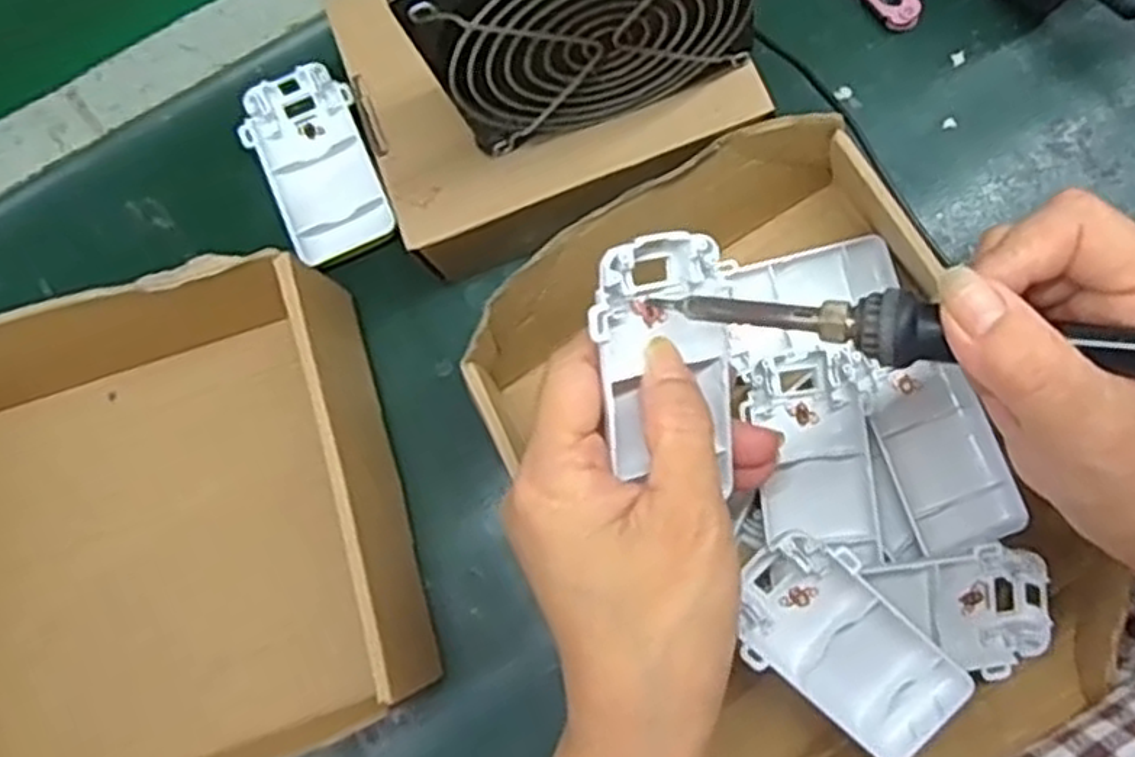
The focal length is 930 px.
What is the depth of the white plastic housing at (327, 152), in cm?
43.6
